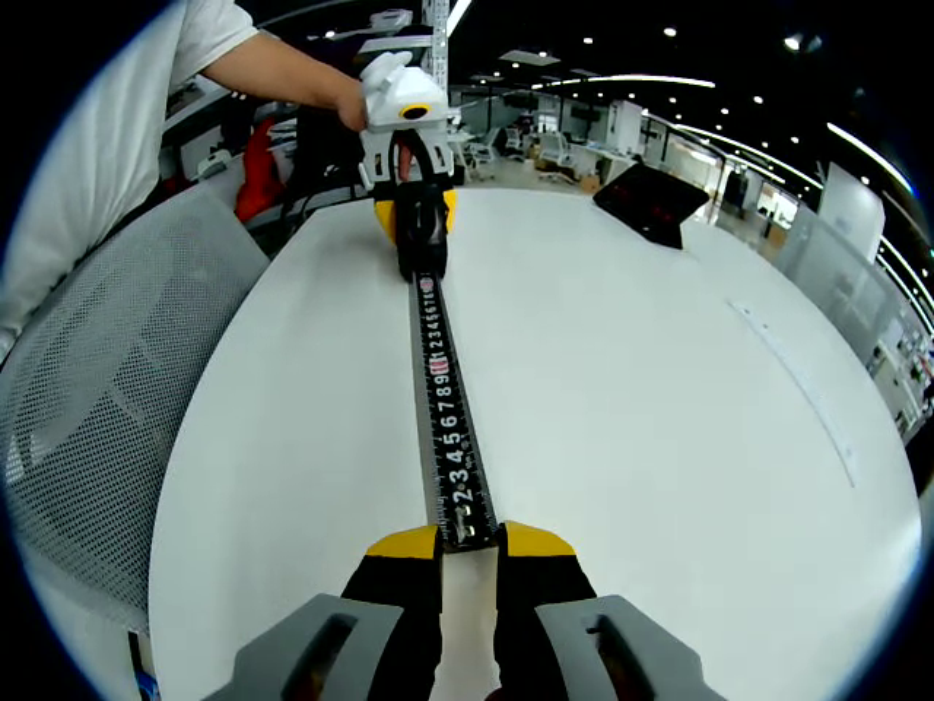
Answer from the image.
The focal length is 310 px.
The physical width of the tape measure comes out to 28 mm.
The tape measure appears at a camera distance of 137 mm.
